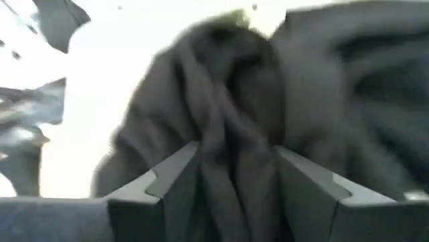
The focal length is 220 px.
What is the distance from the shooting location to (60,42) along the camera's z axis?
14.89 inches

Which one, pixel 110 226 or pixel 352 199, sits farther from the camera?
pixel 352 199

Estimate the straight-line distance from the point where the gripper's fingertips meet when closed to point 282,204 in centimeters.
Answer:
3.0

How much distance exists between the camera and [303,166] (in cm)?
7.8

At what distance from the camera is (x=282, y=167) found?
0.091m

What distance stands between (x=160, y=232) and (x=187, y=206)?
27mm

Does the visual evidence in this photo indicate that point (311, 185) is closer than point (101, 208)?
No

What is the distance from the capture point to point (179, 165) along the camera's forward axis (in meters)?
0.079

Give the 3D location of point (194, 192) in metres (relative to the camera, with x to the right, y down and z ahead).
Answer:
(-0.009, 0.032, 0.095)

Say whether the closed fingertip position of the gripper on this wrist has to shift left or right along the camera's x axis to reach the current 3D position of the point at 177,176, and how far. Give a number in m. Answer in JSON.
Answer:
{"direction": "left", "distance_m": 0.023}

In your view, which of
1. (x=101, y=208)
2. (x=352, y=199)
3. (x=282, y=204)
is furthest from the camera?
(x=282, y=204)

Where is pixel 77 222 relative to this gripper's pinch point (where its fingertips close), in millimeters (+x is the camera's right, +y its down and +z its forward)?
(-33, -2, -73)

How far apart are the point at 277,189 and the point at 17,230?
0.279ft

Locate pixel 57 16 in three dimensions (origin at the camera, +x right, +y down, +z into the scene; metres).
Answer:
(-0.257, -0.170, 0.351)

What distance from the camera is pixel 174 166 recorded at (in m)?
0.078

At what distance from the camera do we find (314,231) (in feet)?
0.224

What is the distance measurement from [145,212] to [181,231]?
36mm

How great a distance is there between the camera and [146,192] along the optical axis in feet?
0.198

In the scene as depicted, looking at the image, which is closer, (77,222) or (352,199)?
(77,222)

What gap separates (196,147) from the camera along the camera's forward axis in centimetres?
9.9

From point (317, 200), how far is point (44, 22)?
464mm

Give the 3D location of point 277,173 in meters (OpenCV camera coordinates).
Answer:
(0.028, 0.023, 0.095)

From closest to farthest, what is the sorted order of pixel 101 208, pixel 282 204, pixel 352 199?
1. pixel 101 208
2. pixel 352 199
3. pixel 282 204

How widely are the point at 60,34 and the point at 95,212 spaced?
44.6 cm

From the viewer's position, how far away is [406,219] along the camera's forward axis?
3.8 centimetres
